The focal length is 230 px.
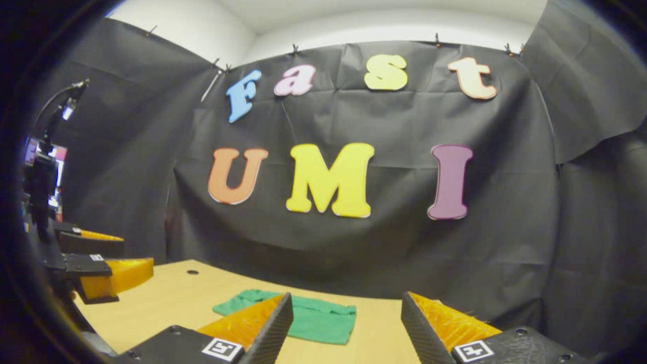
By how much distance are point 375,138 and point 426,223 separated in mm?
410

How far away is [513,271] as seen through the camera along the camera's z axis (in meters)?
0.514

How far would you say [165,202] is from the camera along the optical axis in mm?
983

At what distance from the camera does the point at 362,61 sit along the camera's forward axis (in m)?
0.948

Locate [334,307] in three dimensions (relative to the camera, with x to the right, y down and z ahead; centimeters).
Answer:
(2.4, 46.3, 62.2)

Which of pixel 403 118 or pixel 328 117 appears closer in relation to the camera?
pixel 403 118

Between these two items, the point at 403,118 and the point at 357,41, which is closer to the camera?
the point at 403,118

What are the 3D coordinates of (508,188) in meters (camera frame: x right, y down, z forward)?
(0.663, 0.011, 0.601)

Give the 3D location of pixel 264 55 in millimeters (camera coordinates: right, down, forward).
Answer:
(-471, -1068, 1360)

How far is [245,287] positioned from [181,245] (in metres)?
0.565

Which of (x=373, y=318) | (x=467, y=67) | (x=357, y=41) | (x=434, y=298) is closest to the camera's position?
(x=373, y=318)

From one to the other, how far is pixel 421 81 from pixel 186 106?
1.322 m

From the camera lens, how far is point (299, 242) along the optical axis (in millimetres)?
846

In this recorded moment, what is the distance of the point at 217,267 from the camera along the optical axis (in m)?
0.935

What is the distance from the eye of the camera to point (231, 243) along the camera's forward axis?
930mm

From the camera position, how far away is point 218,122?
1.168 meters

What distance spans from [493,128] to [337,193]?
689 mm

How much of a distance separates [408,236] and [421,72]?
81.3cm

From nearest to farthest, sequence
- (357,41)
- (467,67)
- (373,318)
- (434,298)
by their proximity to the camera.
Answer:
(373,318)
(434,298)
(467,67)
(357,41)

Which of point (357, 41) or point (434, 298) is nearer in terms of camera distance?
point (434, 298)

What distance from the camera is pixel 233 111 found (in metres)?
1.165

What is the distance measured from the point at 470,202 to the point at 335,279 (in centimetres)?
60.6

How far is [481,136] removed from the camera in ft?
2.188
